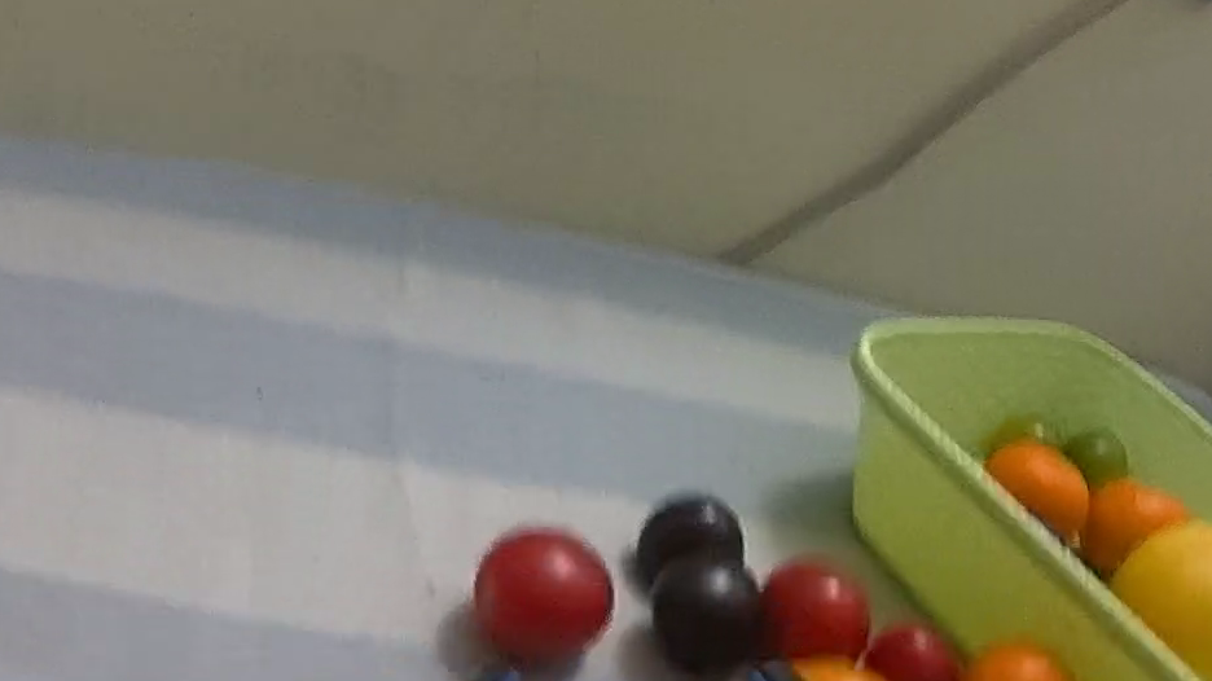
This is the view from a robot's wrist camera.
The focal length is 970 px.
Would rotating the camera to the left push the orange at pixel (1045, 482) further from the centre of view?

yes

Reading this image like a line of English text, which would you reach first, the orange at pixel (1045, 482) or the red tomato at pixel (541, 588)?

the red tomato

